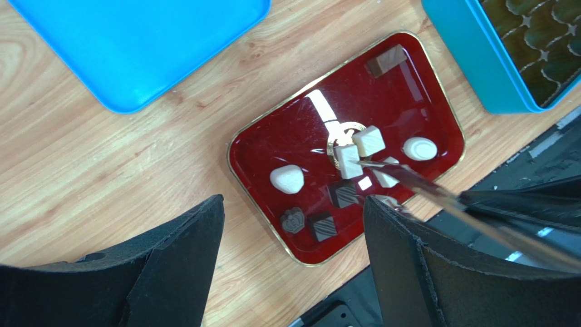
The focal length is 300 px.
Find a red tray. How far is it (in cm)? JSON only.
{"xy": [273, 136], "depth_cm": 30.5}
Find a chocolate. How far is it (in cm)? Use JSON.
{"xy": [286, 178], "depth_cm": 29.7}
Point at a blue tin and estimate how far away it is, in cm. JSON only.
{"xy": [470, 61], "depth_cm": 32.5}
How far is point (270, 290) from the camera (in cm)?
33.0
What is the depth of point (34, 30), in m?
0.250
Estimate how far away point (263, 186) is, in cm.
31.0
